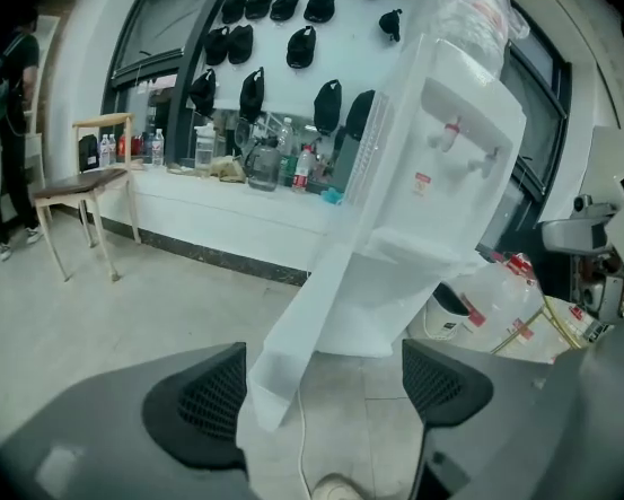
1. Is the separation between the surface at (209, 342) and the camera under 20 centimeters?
no
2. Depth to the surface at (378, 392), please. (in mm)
Seen from the camera, the surface at (378, 392) lies at a depth of 426 millimeters.
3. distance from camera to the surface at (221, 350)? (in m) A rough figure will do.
The distance between the lens and the surface at (221, 350) is 0.07 meters.
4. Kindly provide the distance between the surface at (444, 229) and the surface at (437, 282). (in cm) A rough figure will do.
The distance from the surface at (444, 229) to the surface at (437, 282) is 18 centimeters.
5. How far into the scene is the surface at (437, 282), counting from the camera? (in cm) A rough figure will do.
Along the camera's viewing axis, the surface at (437, 282) is 41 centimeters out.
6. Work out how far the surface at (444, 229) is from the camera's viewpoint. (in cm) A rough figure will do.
The z-distance from the camera to the surface at (444, 229) is 32 centimeters.
